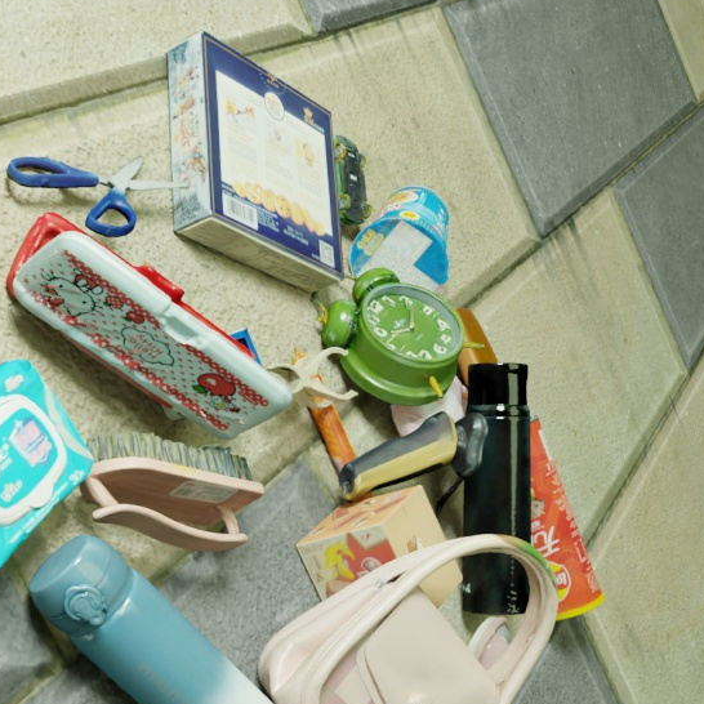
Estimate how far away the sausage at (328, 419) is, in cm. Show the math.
Edge pixels: (298, 351), (336, 475)
Physical size across the view ≈ 11.6 cm
Apparent size = sqrt((336 - 298)^2 + (475 - 351)^2) = 130 px
Focal length ≈ 1180 px
Depth = focal length * physical size / apparent size = 1180 * 11.6 / 130 = 105.3 cm
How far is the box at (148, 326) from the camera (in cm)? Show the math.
Edge pixels: (21, 245), (274, 416)
Physical size across the view ≈ 21.6 cm
Apparent size = sqrt((274 - 21)^2 + (416 - 245)^2) = 305 px
Depth = focal length * physical size / apparent size = 1180 * 21.6 / 305 = 83.6 cm
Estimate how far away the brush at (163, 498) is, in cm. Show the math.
Edge pixels: (91, 468), (259, 497)
Physical size across the view ≈ 12.1 cm
Apparent size = sqrt((259 - 91)^2 + (497 - 468)^2) = 170 px
Depth = focal length * physical size / apparent size = 1180 * 12.1 / 170 = 84.0 cm
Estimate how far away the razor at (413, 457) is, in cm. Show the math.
Edge pixels: (339, 472), (485, 438)
Physical size across the view ≈ 13.5 cm
Apparent size = sqrt((485 - 339)^2 + (472 - 438)^2) = 150 px
Depth = focal length * physical size / apparent size = 1180 * 13.5 / 150 = 106.2 cm
